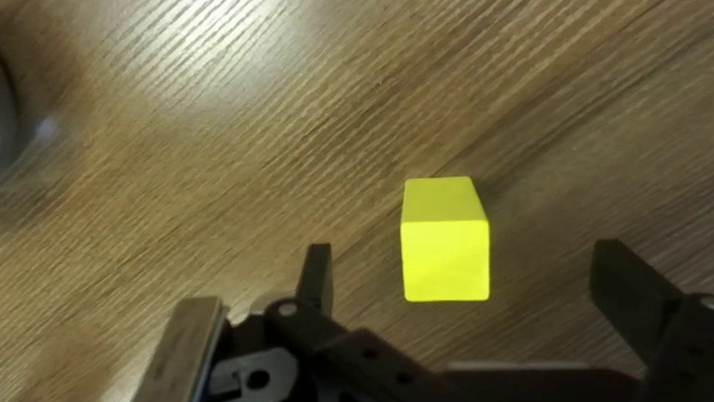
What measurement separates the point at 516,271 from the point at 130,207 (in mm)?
195

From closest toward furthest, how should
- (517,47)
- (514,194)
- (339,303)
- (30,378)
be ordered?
(517,47)
(514,194)
(339,303)
(30,378)

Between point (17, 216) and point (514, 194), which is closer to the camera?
point (514, 194)

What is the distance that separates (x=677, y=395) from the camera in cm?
7.7

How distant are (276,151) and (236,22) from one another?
5.8 centimetres

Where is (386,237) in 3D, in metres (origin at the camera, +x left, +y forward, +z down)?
(-0.015, 0.235, 0.018)

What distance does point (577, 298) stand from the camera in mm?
233

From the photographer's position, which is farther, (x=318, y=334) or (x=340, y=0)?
(x=340, y=0)

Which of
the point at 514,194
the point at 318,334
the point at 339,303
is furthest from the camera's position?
the point at 339,303

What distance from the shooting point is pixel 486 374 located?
9.3cm

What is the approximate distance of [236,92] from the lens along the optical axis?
221 millimetres

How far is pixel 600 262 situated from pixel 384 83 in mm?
115

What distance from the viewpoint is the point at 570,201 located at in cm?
21.9

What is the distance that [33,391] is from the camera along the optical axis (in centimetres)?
29.2

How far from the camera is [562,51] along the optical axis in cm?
19.9

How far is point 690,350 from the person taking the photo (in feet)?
0.293

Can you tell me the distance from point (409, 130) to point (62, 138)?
0.166 metres

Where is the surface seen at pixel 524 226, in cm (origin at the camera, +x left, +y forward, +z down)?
(-8.0, 22.5, 1.2)

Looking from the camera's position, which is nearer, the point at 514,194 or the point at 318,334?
the point at 318,334

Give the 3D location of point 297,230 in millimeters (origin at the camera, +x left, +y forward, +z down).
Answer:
(29, 239, 15)

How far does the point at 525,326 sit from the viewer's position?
0.242 metres

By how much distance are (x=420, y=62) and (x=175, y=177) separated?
0.129 metres

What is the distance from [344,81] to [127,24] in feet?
0.322
